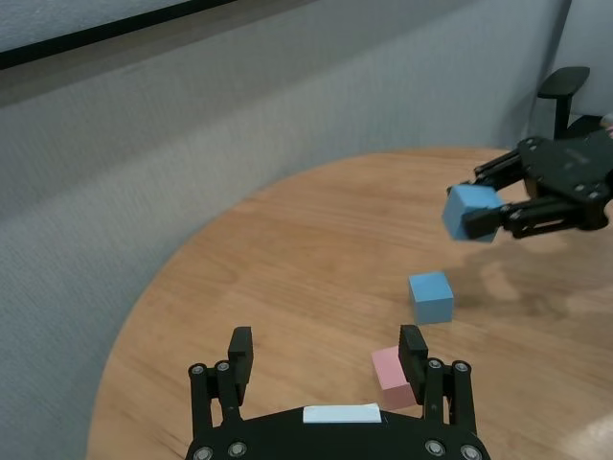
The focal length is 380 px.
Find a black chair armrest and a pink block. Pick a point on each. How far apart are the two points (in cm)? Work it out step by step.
Black chair armrest: pixel (567, 80), depth ≈ 100.2 cm
Pink block: pixel (398, 397), depth ≈ 25.3 cm
Difference across the image ≈ 83.3 cm
Depth difference = 100.2 − 25.3 = 74.9 cm
Total distance = √(difference across the image² + depth difference²) = √(83.3² + 74.9²) = 112.0 cm
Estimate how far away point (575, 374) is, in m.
0.259
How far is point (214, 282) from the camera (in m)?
0.405
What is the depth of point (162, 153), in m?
0.430
